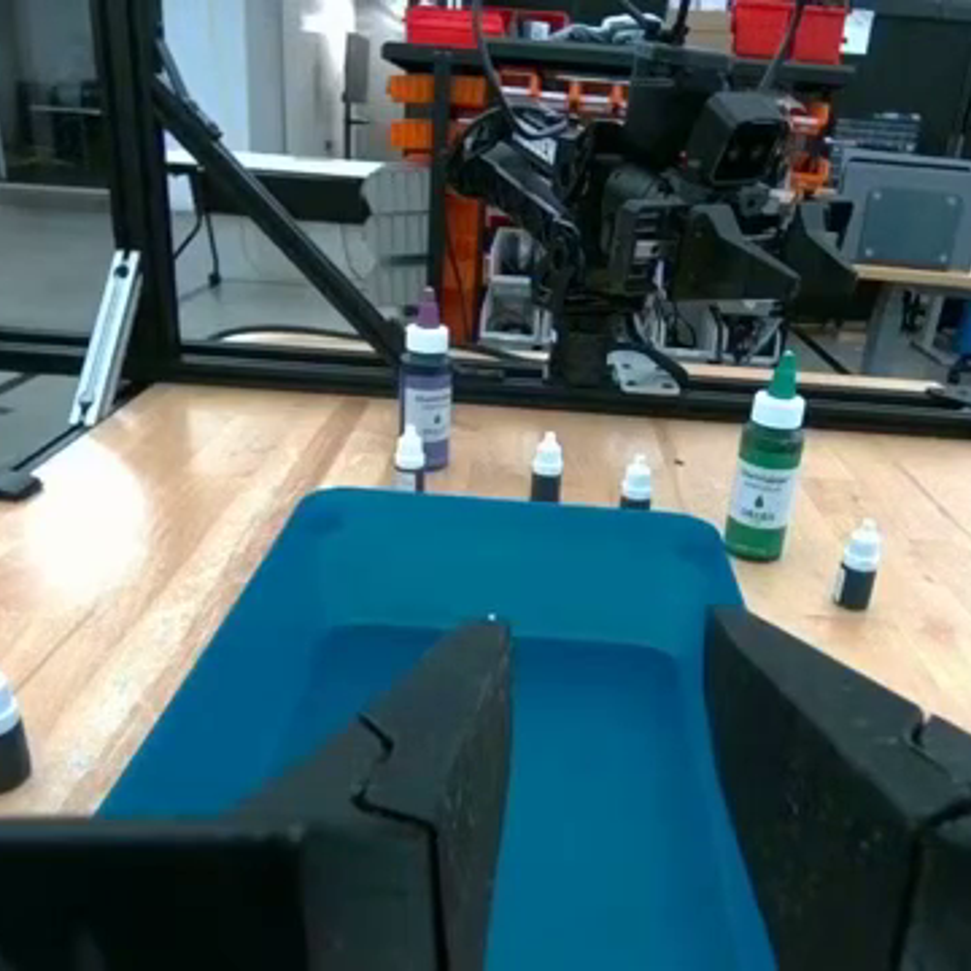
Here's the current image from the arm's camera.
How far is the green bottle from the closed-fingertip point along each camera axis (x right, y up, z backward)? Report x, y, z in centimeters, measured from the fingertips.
[12.8, 3.5, -38.3]
